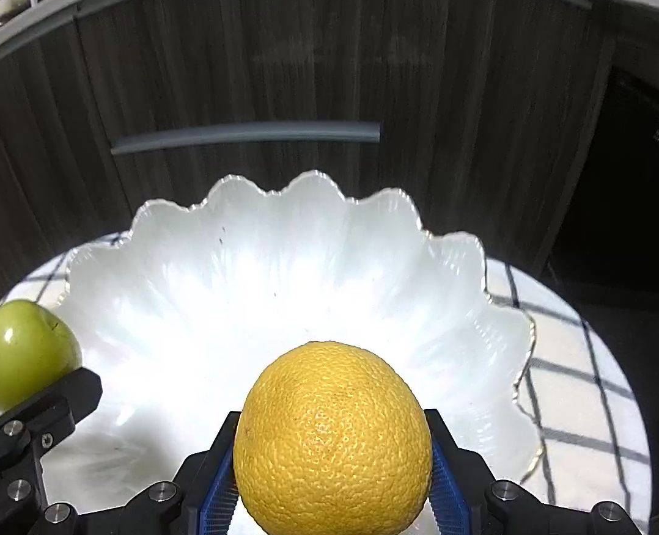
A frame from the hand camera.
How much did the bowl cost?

The photo doesn't show what the bowl cost, so I can't tell.

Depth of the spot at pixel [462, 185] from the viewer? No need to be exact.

About 726 mm.

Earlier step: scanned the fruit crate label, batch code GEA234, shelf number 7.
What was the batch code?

It was GEA234.

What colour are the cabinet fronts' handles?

Grey

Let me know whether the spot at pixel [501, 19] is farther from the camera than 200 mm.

Yep

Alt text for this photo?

A gripper holds a yellow citrus fruit over a white scalloped bowl on a checked cloth.

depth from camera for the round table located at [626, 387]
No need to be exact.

It's 207 mm away.

